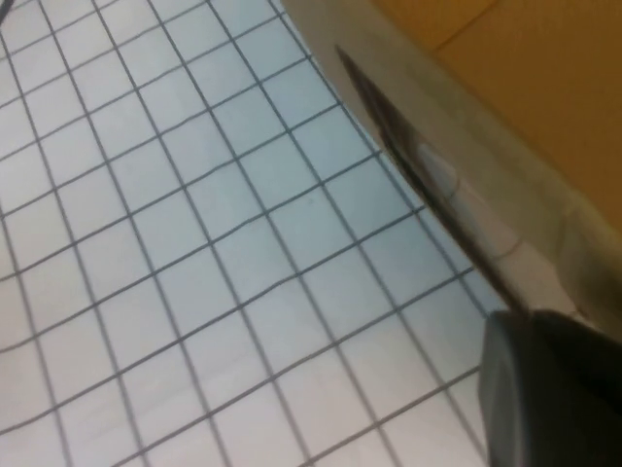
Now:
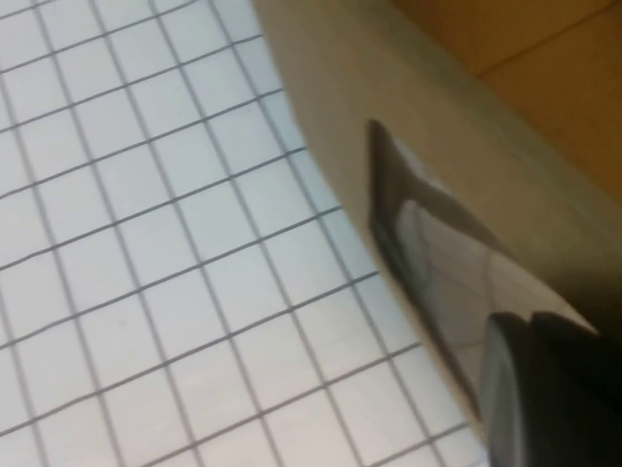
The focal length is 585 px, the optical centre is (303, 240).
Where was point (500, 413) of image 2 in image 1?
on the gripper
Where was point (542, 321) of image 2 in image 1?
on the gripper
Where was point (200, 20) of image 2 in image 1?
out of view
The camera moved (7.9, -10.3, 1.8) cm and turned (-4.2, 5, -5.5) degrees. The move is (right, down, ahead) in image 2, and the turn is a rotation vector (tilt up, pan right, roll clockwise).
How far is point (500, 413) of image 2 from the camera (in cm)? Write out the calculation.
Match in image 1: it moves with the camera, so can't triangulate
Depth by eye ≈ 10.7 cm
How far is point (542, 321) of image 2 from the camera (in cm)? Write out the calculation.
Match in image 1: it moves with the camera, so can't triangulate
Depth by eye ≈ 10.7 cm
